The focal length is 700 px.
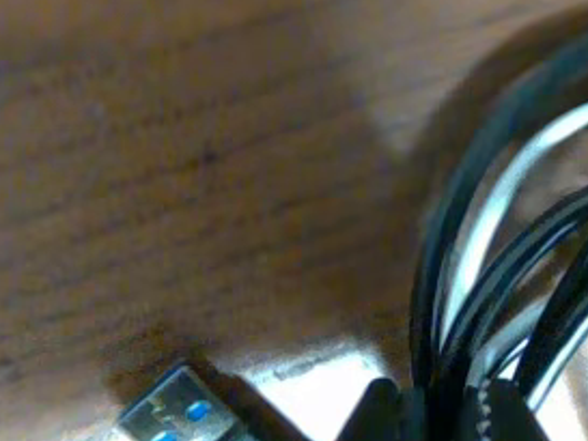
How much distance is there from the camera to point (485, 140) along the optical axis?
98 mm

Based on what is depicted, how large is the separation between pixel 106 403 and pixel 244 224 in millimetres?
31

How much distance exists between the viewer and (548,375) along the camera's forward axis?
0.095 m

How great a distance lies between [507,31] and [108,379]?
0.240 feet

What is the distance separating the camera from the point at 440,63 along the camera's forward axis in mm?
95

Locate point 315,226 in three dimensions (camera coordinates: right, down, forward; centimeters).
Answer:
(0.3, 0.1, 10.0)

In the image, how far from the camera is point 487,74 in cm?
9.6

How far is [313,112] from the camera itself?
9.6 centimetres

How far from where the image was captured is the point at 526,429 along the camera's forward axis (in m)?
0.074

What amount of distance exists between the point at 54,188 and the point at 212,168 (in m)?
0.019

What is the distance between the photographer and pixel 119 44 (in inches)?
3.57

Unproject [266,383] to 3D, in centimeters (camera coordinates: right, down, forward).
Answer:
(-0.3, 2.4, 10.6)

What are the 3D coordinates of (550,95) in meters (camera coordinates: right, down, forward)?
(0.038, -0.018, 0.097)

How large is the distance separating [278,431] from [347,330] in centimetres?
1.8

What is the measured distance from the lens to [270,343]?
0.105 meters

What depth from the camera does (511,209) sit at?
102 mm

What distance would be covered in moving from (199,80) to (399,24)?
2.7 centimetres

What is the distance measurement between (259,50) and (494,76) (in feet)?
0.109
